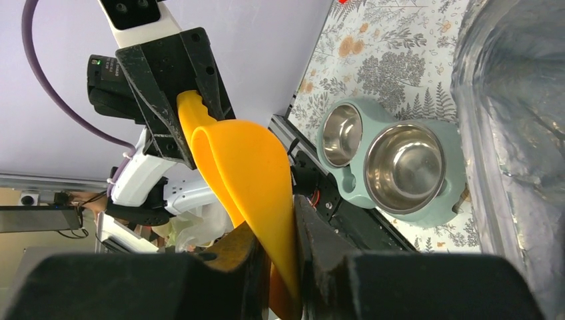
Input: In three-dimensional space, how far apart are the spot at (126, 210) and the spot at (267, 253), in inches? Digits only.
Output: 20.7
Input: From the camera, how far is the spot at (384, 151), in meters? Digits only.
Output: 0.452
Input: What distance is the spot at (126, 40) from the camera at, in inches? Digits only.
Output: 10.0
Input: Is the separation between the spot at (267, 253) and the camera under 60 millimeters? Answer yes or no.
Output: No
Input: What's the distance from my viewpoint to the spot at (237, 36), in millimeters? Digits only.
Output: 726
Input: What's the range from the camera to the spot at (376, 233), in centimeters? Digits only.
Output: 49.3
